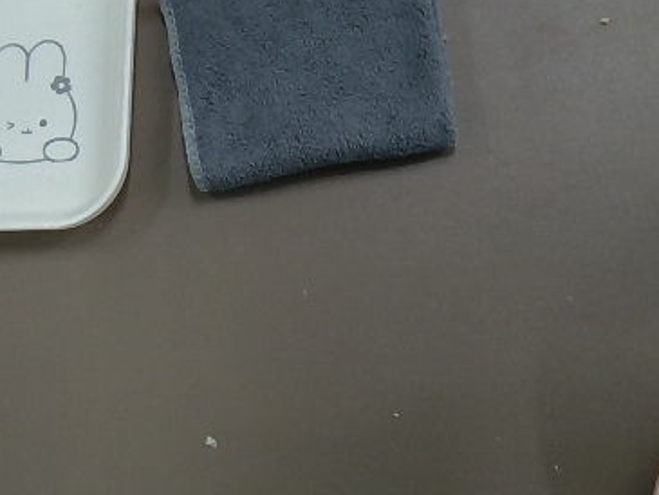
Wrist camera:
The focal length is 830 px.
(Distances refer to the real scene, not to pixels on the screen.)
Question: Tell me how far it is between the spot at pixel (623, 318) and the spot at pixel (389, 302). Roughly is fine. Reply in plain English.
Answer: The distance is about 10 cm.

Question: Give me the depth of the spot at pixel (566, 205). Roughly is fine. Reply in plain English.
Answer: Close to 37 cm.

Question: Please report the distance between the lens and the spot at pixel (580, 369). Roughly is fine. Reply in plain English.
Answer: I'd estimate 35 cm.

